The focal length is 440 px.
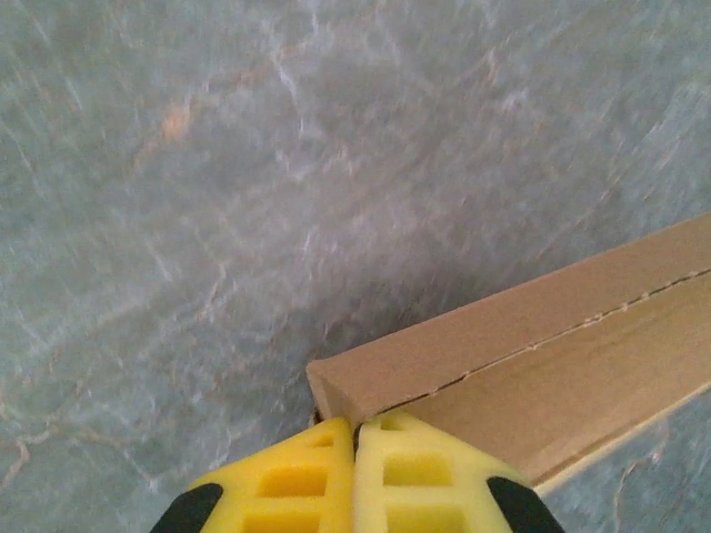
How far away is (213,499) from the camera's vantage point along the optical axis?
60 mm

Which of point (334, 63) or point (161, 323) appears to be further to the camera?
point (334, 63)

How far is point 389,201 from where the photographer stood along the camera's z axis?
0.243m

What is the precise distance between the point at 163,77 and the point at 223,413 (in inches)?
6.38

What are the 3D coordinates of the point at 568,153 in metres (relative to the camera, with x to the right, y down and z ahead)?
(0.147, -0.077, 0.292)

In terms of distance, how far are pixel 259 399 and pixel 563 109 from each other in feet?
0.880

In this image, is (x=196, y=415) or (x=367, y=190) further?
(x=367, y=190)

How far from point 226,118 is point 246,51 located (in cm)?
3.8

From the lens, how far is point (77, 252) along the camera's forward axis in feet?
0.618

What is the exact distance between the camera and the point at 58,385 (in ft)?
0.595

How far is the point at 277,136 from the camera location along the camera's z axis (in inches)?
8.82

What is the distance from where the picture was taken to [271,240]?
21.8cm

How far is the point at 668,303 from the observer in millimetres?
139

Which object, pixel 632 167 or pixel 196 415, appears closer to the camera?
pixel 196 415

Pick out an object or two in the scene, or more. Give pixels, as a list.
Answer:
- paper box (522, 345)

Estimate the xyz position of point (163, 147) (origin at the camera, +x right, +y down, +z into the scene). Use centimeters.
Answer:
(-8.8, -5.7, 20.5)

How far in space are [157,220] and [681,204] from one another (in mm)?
363

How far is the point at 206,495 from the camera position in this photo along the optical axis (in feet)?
0.198
